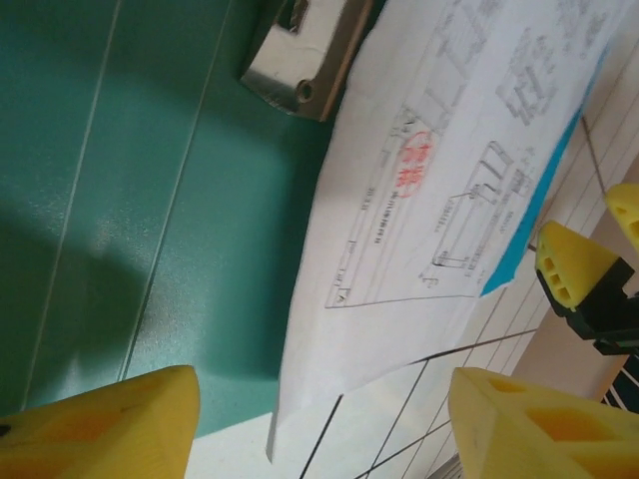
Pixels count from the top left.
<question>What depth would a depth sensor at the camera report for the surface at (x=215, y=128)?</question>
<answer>around 8.9 centimetres</answer>
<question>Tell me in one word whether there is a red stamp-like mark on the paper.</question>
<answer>Yes</answer>
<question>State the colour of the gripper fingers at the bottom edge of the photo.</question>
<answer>The gripper fingers are yellow.</answer>
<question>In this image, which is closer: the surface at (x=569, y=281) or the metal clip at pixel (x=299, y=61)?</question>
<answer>the metal clip at pixel (x=299, y=61)</answer>
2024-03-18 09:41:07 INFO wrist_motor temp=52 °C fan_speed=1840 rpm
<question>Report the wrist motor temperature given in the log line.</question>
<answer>52 °C</answer>
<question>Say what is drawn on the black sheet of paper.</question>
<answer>The paper is white, not black.</answer>
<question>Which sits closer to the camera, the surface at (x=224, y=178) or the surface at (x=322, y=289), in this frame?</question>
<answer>the surface at (x=224, y=178)</answer>
